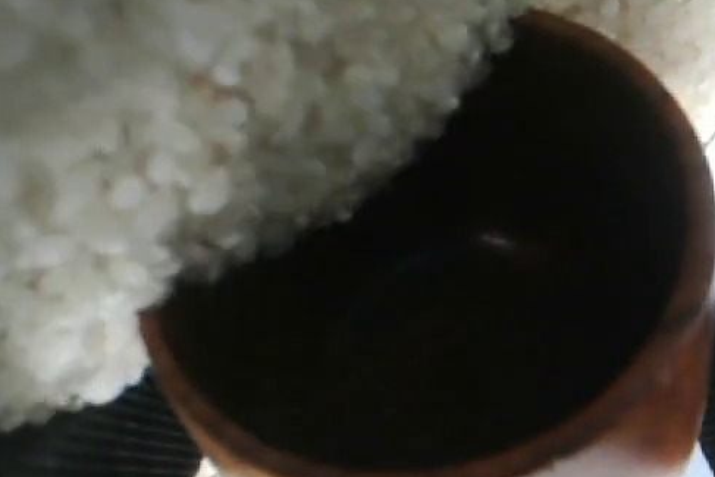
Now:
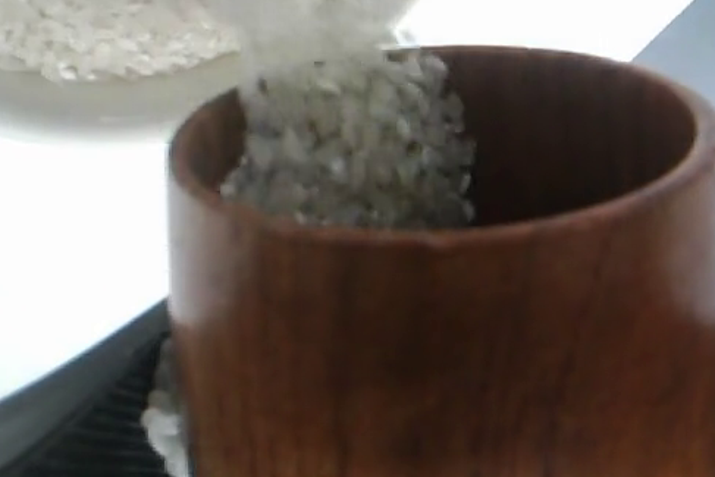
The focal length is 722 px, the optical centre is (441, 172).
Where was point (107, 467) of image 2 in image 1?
on the gripper
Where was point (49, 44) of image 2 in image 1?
out of view
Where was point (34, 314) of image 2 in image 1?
out of view
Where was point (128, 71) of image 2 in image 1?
out of view
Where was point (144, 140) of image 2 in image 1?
out of view
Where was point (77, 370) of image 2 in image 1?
out of view
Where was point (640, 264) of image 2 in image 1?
out of view
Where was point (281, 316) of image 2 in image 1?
out of view
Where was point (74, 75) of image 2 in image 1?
out of view
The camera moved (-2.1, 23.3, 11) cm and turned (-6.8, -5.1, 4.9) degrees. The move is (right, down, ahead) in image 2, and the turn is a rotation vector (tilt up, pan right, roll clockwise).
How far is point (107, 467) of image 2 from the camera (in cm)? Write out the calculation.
Match in image 1: it moves with the camera, so can't triangulate
Depth by eye ≈ 8.3 cm
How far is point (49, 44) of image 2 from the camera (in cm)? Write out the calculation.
Match in image 1: out of view, so can't triangulate
Depth by eye ≈ 13.1 cm
